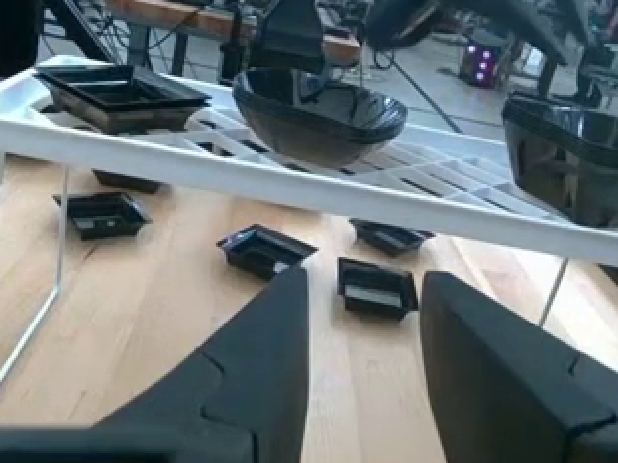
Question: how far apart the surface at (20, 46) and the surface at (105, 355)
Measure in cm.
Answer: 36.9

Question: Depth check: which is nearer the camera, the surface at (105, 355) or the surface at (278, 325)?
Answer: surface at (278, 325)

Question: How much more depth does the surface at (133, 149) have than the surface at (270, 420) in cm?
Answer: 18.8

